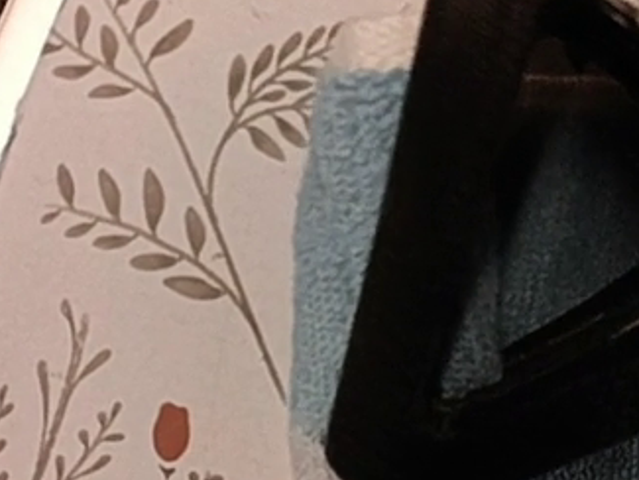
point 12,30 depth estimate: 9.8 centimeters
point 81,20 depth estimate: 9.9 centimeters
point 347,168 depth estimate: 7.5 centimeters
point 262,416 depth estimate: 9.6 centimeters
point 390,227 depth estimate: 6.5 centimeters
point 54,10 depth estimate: 9.9 centimeters
